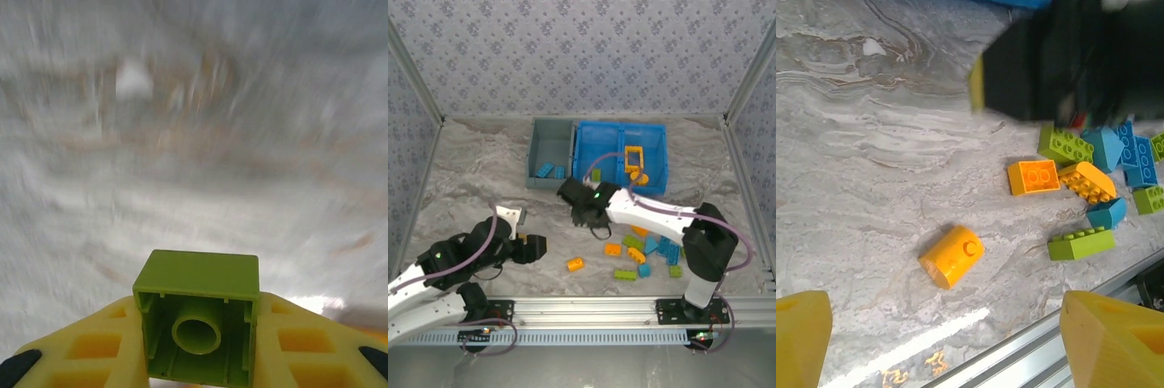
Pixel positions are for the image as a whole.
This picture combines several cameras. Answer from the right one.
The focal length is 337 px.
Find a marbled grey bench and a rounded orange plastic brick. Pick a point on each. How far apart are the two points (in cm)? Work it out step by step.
Marbled grey bench: at (792, 149), depth ≈ 25.9 cm
Rounded orange plastic brick: at (953, 257), depth ≈ 26.6 cm
Offset across the image ≈ 15.1 cm
Depth offset = 26.6 - 25.9 = 0.7 cm
Straight-line distance = sqrt(offset across the image^2 + depth offset^2) = sqrt(15.1^2 + 0.7^2) = 15.1 cm
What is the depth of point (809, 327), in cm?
8.1
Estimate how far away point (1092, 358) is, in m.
0.074
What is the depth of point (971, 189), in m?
0.324
